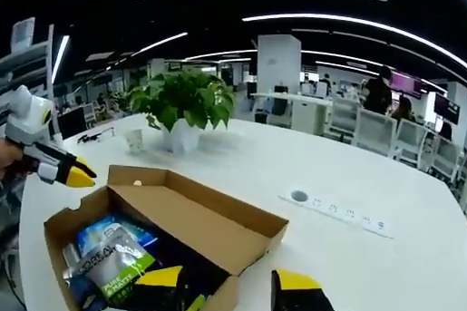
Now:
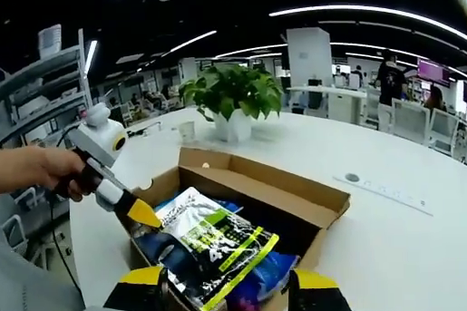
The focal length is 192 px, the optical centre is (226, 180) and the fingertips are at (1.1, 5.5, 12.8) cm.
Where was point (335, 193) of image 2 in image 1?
[272, 219]
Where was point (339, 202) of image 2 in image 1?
[275, 230]
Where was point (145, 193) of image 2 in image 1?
[73, 214]
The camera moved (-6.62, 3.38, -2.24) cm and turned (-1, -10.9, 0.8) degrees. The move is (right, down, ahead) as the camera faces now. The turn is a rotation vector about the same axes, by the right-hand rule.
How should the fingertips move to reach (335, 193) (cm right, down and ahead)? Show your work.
In image 1: (272, 219)
Lens distortion: large, but it has little effect on this depth
Without the rotation = (272, 219) rotated by (1, 10.9, -0.8) degrees = (313, 217)
Parallax in y = 217 - 193 = 24 px
Pixels from centre = 217 - 180 = 37 px
Depth = (focal length × move down - pixels from centre × move ahead) / parallax = (192 × 3.38 - 37 × (-2.24)) / 24 = (648.96 - (-82.88)) / 24 = 731.84 / 24 = 30.5 cm
Right of the camera ≈ 19.7 cm
Down from the camera ≈ 2.4 cm
From the fingertips = (right, down, depth) - fingertips = (19.7, 2.4, 30.5) - (1.1, 5.5, 12.8) = (18.6, -3.1, 17.7) cm
Between the fingers? no
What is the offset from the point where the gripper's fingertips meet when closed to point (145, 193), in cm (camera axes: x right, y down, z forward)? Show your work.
In image 1: (73, 214)
Lens distortion: too large to triangulate
Depth ≈ 32.8 cm
Right of the camera ≈ -14.7 cm
Down from the camera ≈ 2.4 cm
From the fingertips = (right, down, depth) - fingertips = (-14.7, 2.4, 32.8) - (1.1, 5.5, 12.8) = (-15.8, -3.1, 20.0) cm
Between the fingers? no
